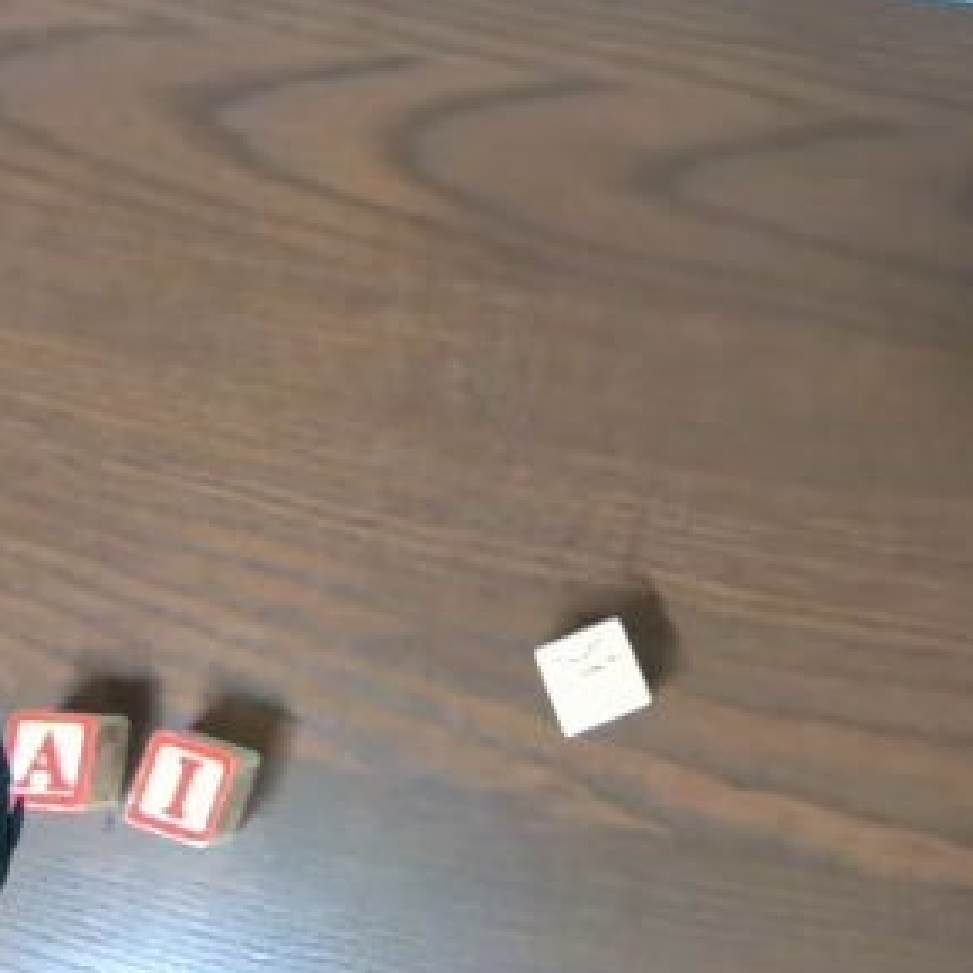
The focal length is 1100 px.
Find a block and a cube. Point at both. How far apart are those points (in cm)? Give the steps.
Block: pixel (589, 667), depth ~ 36.4 cm
Cube: pixel (184, 799), depth ~ 36.0 cm
Offset across the image ~ 14.0 cm
Depth offset = 36.4 - 36.0 = 0.4 cm
Straight-line distance = sqrt(offset across the image**2 + depth offset**2) = sqrt(14.0**2 + 0.4**2) = 14.0 cm
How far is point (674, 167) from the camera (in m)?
0.452
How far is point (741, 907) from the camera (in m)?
0.367
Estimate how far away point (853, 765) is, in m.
0.377
